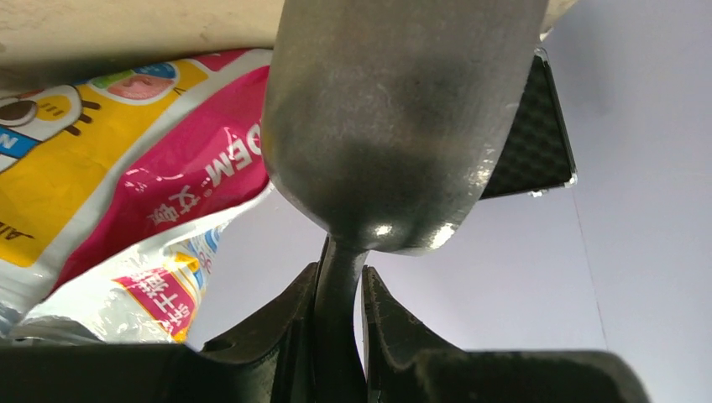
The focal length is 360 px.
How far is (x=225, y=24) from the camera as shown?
0.28 metres

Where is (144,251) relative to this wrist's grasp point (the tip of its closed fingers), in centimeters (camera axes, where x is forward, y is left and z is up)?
(12.8, 15.9, -1.2)

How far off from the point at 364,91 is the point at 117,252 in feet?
0.89

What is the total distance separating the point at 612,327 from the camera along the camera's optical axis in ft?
2.29

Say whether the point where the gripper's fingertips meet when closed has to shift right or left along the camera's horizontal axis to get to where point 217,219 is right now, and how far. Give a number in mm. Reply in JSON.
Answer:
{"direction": "left", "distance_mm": 116}

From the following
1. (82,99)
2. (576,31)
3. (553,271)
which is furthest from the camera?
(553,271)

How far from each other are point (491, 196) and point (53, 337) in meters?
0.58

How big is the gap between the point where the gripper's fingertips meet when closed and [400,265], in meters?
0.62

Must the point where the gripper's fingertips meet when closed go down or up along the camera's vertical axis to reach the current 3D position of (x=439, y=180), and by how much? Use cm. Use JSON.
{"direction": "up", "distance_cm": 3.0}

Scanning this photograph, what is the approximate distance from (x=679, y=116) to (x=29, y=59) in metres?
0.59

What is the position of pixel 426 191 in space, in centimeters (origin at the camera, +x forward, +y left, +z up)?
(9.0, -1.6, 0.3)

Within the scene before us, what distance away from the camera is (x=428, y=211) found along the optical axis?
0.303 feet

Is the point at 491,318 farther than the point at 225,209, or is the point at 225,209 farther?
the point at 491,318

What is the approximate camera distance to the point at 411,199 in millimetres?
90

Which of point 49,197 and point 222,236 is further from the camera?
point 222,236

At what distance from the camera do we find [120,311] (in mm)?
274

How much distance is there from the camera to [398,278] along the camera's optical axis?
0.75 m

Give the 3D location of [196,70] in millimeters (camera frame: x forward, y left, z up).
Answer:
(308, 142, 116)

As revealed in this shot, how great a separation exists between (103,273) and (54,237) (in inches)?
1.56

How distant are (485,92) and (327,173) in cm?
4.2

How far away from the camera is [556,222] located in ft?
2.29

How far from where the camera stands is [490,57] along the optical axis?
0.265 ft

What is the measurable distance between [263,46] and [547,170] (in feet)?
1.45

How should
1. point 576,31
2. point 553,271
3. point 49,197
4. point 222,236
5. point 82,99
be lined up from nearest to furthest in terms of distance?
point 49,197 < point 82,99 < point 576,31 < point 553,271 < point 222,236

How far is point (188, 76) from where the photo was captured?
0.30 metres

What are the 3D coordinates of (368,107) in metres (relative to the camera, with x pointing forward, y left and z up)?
(0.085, -0.002, 0.023)

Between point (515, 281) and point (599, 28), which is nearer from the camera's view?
point (599, 28)
